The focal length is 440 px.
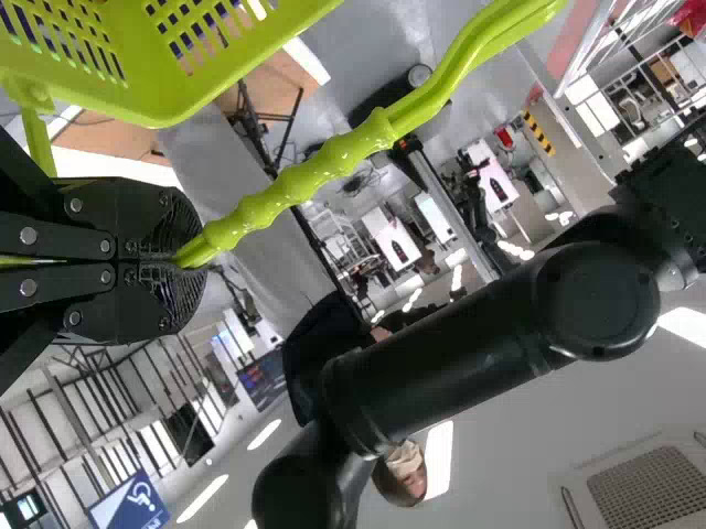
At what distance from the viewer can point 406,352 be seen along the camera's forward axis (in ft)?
1.04

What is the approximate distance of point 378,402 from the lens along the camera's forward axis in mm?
318

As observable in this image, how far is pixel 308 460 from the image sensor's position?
32.9 cm

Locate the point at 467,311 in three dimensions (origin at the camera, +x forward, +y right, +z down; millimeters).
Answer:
(311, 82, 37)

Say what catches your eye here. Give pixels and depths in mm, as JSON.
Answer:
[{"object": "green basket", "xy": [143, 66], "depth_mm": 374}]

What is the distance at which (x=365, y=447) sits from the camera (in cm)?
33.0

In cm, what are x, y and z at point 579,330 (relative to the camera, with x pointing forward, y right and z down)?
(27.2, 14.4, 4.4)

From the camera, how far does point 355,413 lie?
324 millimetres

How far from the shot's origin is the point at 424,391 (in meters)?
0.31

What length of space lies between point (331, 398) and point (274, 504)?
8.7 cm

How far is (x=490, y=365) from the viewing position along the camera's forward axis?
0.974ft

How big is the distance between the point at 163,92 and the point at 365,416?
323mm

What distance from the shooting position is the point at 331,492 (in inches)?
12.52

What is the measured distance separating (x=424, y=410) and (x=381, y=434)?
0.04 meters

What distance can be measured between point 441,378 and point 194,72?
1.088 feet
